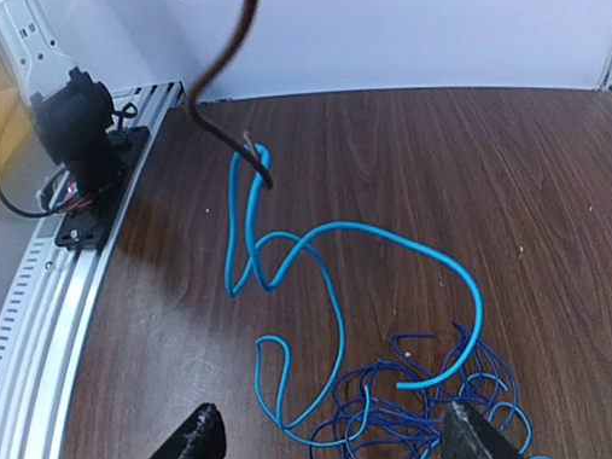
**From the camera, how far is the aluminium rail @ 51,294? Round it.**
Estimated at 37 centimetres.

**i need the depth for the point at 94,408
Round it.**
It's 30 centimetres away.

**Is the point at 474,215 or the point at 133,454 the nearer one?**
The closer one is the point at 133,454.

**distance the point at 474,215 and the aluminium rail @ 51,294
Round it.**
About 44 centimetres.

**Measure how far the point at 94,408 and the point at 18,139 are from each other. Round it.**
I'd say 48 centimetres.

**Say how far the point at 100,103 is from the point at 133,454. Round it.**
Roughly 33 centimetres.

